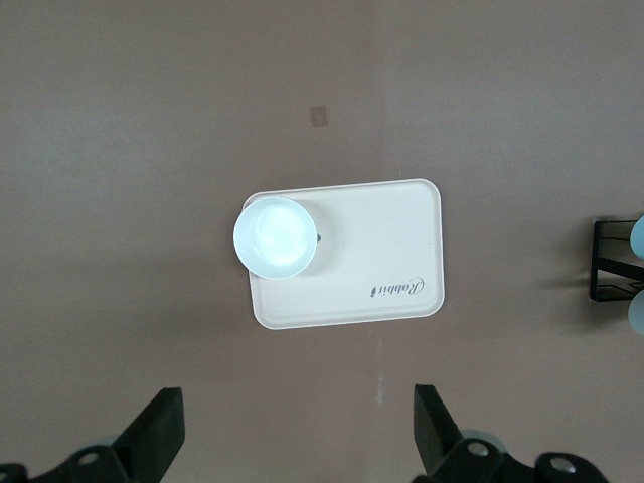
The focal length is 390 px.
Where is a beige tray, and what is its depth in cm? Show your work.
Pixel: (382, 252)
Edges: (340, 186), (352, 322)
Span in pixels = sqrt((352 - 340)**2 + (322 - 186)**2) = 137 px
True span ~ 21.7 cm
Distance from the camera = focal length * true span / span in pixels = 390 * 21.7 / 137 = 61.8 cm
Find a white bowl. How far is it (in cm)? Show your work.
Pixel: (273, 236)
Edges: (233, 237), (317, 237)
Span in pixels = 317 - 233 = 84 px
True span ~ 12.1 cm
Distance from the camera = focal length * true span / span in pixels = 390 * 12.1 / 84 = 56.2 cm
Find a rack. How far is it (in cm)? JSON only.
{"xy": [605, 265], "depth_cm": 60.0}
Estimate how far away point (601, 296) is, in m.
0.624
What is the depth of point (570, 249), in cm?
62.1
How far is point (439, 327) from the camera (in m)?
0.637
